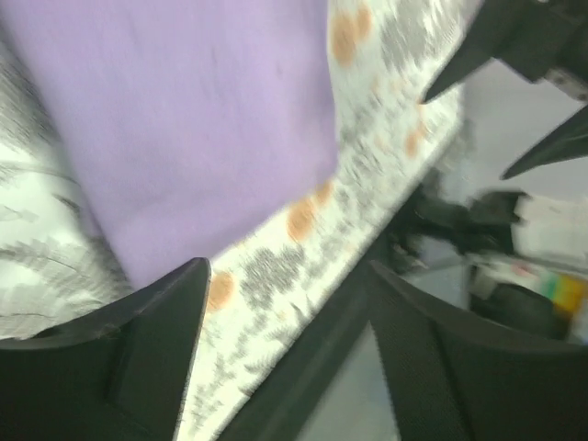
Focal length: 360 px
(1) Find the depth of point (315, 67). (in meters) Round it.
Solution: I'd say 0.31 meters.
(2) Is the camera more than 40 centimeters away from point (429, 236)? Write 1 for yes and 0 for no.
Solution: 1
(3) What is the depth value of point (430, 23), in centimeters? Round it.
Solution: About 46 centimeters from the camera.
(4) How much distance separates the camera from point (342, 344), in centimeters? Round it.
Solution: It's roughly 43 centimeters from the lens.
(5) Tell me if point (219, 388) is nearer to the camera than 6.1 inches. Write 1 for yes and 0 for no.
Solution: 0
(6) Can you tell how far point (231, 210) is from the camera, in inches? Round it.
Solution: I'd say 10 inches.
